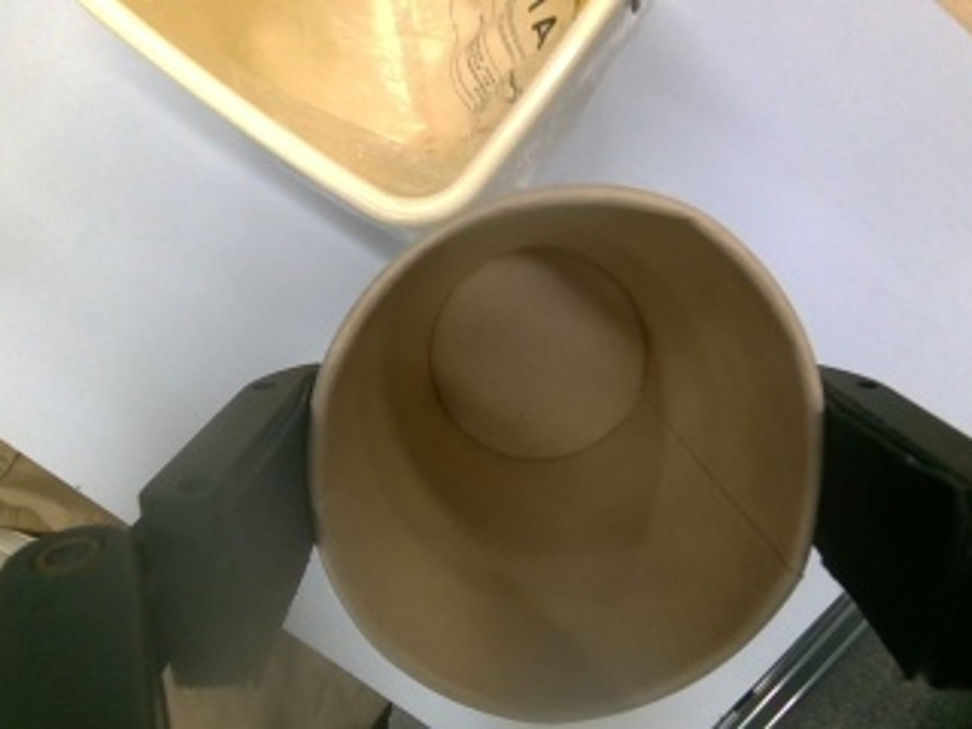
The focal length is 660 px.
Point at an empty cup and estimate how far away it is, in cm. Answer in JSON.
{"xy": [566, 457], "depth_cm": 17.4}
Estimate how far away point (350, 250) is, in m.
0.358
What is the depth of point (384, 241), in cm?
35.7
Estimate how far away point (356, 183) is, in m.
0.211
